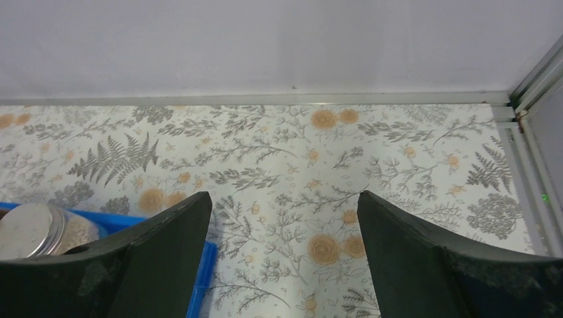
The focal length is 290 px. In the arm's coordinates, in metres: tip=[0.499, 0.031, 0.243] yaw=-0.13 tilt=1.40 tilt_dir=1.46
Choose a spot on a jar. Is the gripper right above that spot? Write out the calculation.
Jar: at (44, 230)
Spot straight below the gripper: (309, 272)
Error right in the image ~ -0.224 m
Error up in the image ~ 0.014 m
Image right, in the arm's axes = (cos(yaw), sin(yaw)) = (cos(-0.13), sin(-0.13)) = (0.992, -0.130)
Image up, in the arm's axes = (-sin(yaw), cos(yaw)) = (0.130, 0.992)
Move = error right * image right + error up * image up = -0.224 * (0.992, -0.130) + 0.014 * (0.130, 0.992) = (-0.220, 0.043) m
Target = tip + move = (0.499, 0.031) + (-0.220, 0.043) = (0.279, 0.074) m
Distance to move = sqrt((-0.220)**2 + 0.043**2) = 0.224 m
Lined up (within 0.02 m)? 0.224 >= 0.02, so no
